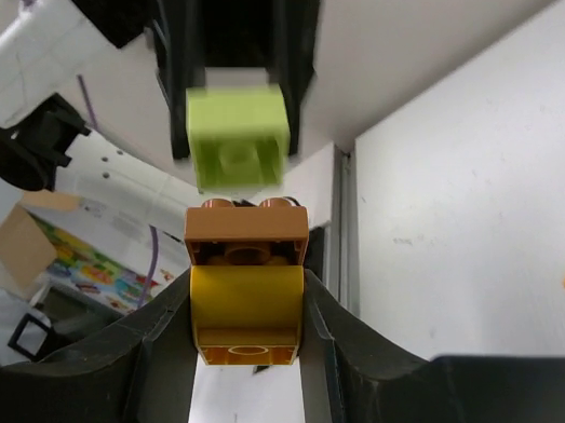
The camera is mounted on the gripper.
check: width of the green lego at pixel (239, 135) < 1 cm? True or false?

False.

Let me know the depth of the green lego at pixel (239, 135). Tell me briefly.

The green lego at pixel (239, 135) lies at roughly 12.7 cm from the camera.

